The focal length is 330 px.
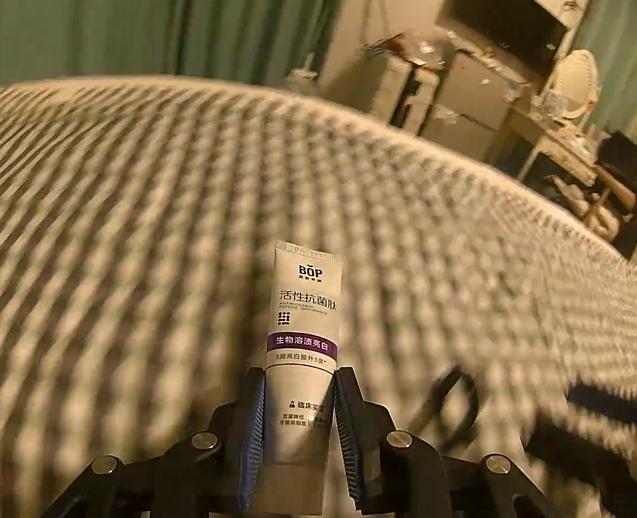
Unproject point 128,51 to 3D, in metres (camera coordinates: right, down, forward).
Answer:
(-0.862, -1.014, 1.159)

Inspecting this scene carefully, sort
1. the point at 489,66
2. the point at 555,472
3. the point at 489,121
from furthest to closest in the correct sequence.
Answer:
the point at 489,121 > the point at 489,66 > the point at 555,472

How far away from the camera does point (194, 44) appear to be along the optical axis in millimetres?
1502

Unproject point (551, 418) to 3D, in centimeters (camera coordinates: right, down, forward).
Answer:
(14.6, 9.2, 15.0)

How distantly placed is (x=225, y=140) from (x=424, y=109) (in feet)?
4.712

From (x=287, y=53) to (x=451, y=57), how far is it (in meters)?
0.869

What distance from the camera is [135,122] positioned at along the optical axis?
22.7 centimetres

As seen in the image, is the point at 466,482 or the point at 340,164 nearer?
the point at 466,482

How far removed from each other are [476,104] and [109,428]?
1.757 meters

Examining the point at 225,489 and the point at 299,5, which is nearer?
the point at 225,489

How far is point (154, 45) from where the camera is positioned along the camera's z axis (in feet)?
4.488

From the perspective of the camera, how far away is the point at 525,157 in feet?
4.988

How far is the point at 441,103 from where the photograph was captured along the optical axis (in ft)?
4.536

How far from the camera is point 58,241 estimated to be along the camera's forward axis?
0.463 ft

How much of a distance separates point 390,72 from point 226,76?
93.9 centimetres

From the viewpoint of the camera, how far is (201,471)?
0.208 ft

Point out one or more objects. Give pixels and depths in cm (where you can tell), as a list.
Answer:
- checked cloth (95, 248): 14.7 cm
- dark screen (506, 20)
- white toothpaste tube (306, 318): 12.5 cm
- cluttered desk (566, 139): 144.5 cm

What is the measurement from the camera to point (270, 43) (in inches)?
60.98
